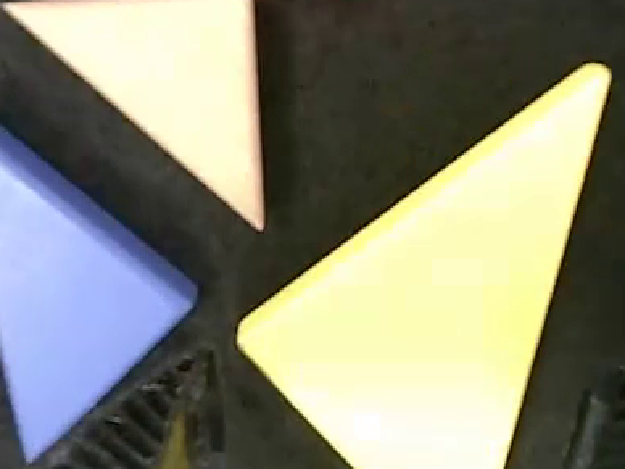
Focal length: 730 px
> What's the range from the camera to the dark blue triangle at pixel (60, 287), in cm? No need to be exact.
It's roughly 12 centimeters from the lens.
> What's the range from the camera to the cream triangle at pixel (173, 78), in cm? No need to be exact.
Close to 11 centimeters.
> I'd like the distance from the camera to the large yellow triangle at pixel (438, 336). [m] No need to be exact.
About 0.13 meters from the camera.
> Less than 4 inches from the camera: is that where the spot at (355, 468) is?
Nope.
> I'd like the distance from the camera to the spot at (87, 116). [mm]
115 millimeters, roughly.
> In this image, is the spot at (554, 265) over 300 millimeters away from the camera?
Nope.
